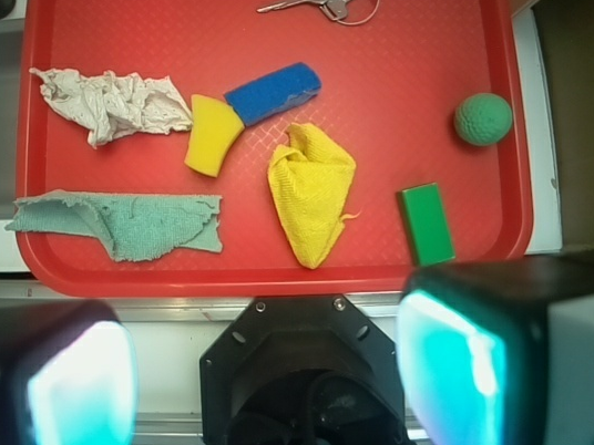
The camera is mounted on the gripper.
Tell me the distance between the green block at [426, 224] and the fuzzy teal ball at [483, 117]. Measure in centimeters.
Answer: 9.2 centimeters
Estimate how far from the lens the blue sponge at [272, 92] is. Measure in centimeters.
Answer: 28.2 centimeters
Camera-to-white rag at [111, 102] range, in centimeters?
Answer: 28.6 centimeters
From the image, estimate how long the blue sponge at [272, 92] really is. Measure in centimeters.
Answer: 6.9 centimeters
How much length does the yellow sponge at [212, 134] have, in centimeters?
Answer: 5.8 centimeters
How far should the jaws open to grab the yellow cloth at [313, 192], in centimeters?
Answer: 5.5 centimeters
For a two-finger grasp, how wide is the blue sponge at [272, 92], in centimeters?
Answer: 3.0 centimeters
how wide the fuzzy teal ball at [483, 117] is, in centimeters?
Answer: 4.2 centimeters
